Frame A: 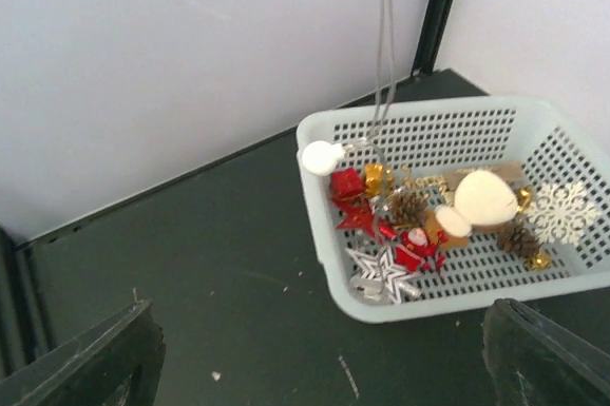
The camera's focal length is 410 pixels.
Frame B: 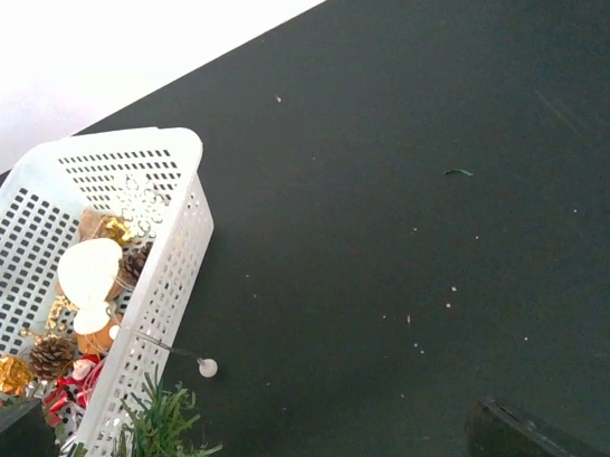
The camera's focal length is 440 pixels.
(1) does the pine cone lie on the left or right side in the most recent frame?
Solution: left
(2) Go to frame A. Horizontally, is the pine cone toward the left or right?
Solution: right
